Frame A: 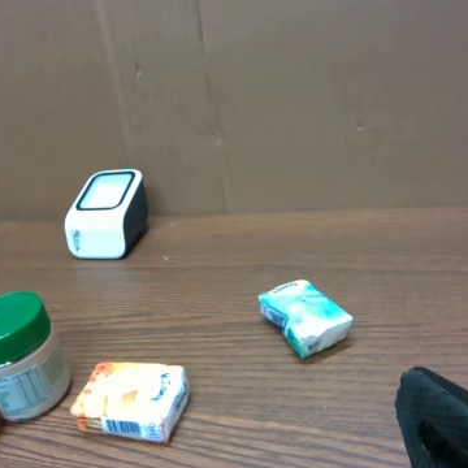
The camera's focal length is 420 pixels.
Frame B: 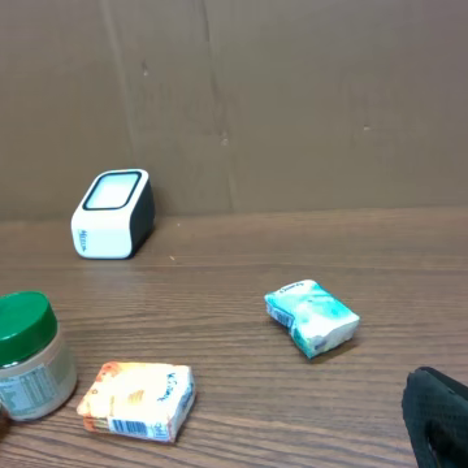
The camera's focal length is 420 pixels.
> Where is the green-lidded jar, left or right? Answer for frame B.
Left.
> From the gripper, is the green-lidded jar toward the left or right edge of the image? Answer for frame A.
Left.
